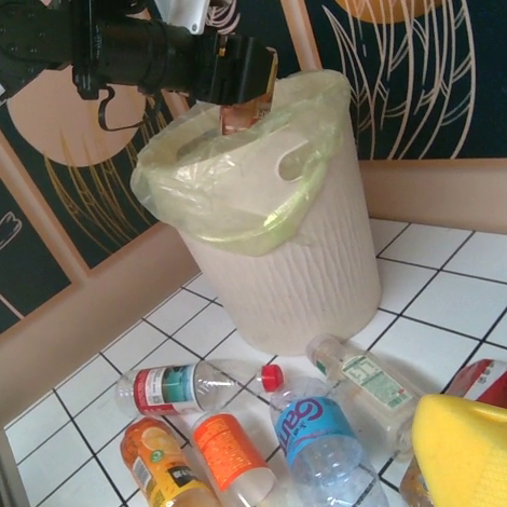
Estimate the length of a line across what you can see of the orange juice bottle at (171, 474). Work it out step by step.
Actual size ≈ 5.2 cm
Edges: (143, 494), (187, 464)
Apparent size = √((187 − 143)² + (494 − 464)²) = 53 px
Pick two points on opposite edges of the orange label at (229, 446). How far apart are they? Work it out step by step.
Actual size ≈ 4.9 cm
Edges: (205, 461), (247, 437)
Apparent size = √((247 − 205)² + (461 − 437)²) = 48 px
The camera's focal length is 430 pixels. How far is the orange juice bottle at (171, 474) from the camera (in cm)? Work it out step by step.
Depth = focal length × actual size ÷ apparent size = 430 × 5.2 ÷ 53 = 42.2 cm
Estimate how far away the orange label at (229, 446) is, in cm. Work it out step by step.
Depth = focal length × actual size ÷ apparent size = 430 × 4.9 ÷ 48 = 43.9 cm
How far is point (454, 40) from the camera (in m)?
0.506
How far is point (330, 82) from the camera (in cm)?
49.1
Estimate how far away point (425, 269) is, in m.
0.600
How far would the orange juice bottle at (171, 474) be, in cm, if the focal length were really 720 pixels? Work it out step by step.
Depth = focal length × actual size ÷ apparent size = 720 × 5.2 ÷ 53 = 70.6 cm
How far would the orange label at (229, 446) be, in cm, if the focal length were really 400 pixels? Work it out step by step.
Depth = focal length × actual size ÷ apparent size = 400 × 4.9 ÷ 48 = 40.8 cm
